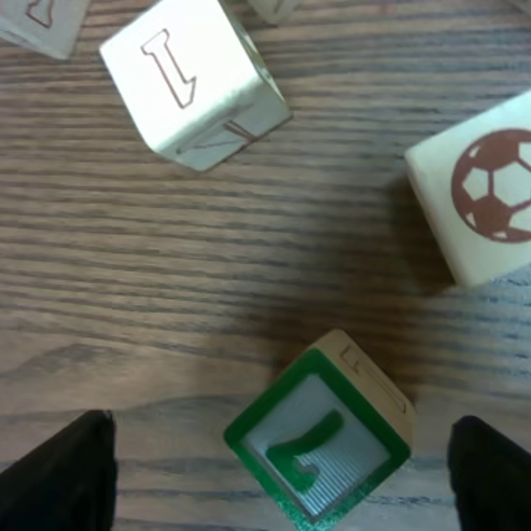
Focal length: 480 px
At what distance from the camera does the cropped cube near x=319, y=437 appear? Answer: 0.097 m
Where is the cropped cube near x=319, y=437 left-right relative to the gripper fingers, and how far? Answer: right: 0.005 m
